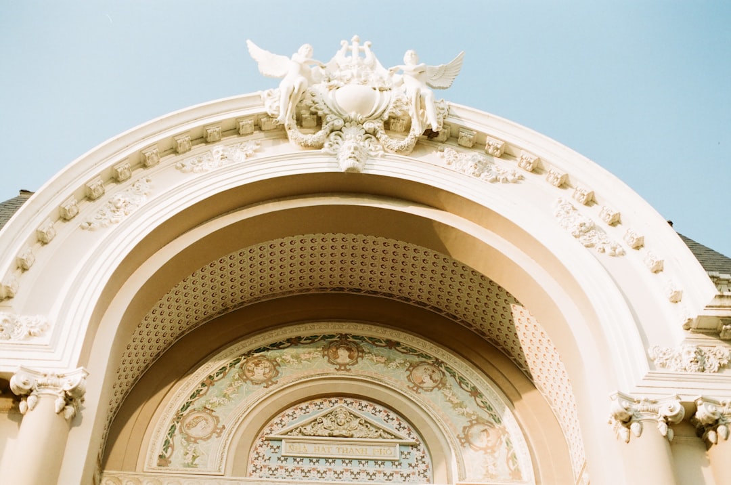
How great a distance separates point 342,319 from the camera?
13961mm

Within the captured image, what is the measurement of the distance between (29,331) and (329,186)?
14.4 feet

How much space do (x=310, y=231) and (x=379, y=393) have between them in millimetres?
2599

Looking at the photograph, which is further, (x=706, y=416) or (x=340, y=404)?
(x=340, y=404)

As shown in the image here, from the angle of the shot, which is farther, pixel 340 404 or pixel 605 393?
pixel 340 404

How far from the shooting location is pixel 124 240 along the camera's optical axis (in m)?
11.4

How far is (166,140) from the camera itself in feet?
40.4

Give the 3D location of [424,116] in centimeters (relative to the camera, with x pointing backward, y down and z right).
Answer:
(-1262, -175, 82)

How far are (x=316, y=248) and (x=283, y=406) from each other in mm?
2319

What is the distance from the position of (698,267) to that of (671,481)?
2754 mm

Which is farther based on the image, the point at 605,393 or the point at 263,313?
the point at 263,313

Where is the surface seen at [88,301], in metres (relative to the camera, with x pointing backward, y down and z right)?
(-10.72, 0.69, -3.26)

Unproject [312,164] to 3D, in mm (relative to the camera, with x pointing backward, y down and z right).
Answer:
(-12422, -1055, -723)

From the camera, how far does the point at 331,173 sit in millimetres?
12375

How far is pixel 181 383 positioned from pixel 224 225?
253 cm

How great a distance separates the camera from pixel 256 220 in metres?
12.4

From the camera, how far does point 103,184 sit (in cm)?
1197

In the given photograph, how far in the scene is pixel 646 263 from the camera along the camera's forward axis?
1153cm

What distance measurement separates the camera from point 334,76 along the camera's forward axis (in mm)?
13125

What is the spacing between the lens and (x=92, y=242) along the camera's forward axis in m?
11.4

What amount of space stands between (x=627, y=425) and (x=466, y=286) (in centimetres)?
364
